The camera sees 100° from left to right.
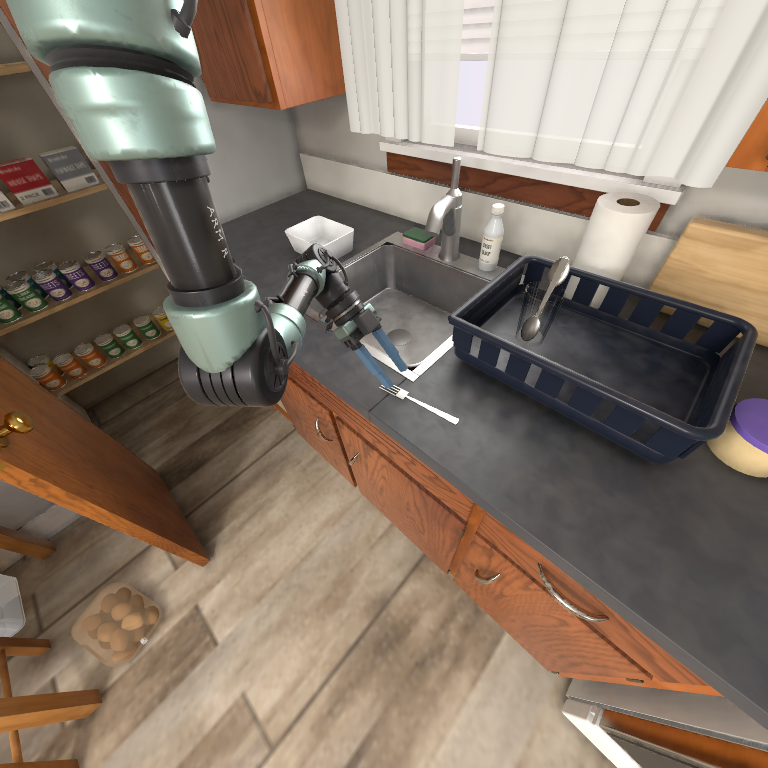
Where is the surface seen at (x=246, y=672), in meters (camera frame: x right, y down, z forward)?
(-0.467, 0.980, 1.093)

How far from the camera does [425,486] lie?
757 millimetres

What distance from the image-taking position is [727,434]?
512 mm

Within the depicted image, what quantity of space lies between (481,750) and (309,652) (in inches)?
23.14

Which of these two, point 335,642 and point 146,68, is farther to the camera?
point 335,642

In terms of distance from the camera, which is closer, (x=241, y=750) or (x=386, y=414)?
(x=386, y=414)

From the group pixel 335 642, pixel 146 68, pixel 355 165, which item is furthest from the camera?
pixel 355 165

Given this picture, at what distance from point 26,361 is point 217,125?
5.032ft

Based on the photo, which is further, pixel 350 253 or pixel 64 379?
pixel 64 379

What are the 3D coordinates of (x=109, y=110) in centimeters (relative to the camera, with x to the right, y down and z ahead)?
(-14.7, -14.7, 17.3)

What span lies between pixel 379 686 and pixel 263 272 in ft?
4.57

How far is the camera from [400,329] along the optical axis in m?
1.05

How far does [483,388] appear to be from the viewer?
662 millimetres

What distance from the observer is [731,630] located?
392 millimetres

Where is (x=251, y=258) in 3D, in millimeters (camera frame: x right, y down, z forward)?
(-455, -431, 1104)

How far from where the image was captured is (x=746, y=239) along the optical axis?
0.60 metres

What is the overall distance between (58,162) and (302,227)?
1.00m

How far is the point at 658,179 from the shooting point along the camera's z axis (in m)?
0.68

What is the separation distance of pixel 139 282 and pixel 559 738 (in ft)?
8.64

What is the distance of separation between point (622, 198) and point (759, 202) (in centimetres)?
23.1

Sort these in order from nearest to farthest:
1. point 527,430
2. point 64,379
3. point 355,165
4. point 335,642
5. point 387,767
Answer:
point 527,430 → point 387,767 → point 335,642 → point 355,165 → point 64,379

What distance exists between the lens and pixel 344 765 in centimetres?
94.2

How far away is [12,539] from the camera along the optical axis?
49.28 inches
